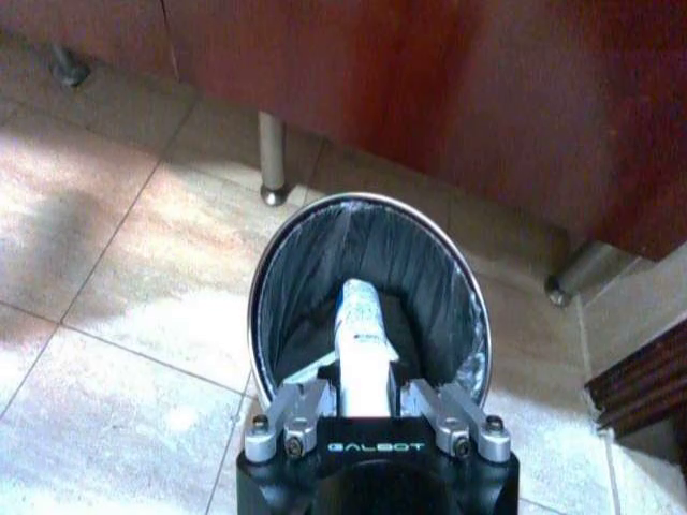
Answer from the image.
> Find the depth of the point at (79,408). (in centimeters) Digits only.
48.1
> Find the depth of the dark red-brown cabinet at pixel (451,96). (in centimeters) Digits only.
41.2
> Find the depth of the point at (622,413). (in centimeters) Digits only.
53.2
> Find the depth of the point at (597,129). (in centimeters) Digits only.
40.1
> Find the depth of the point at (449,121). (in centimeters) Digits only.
43.3
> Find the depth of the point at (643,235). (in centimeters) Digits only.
47.8
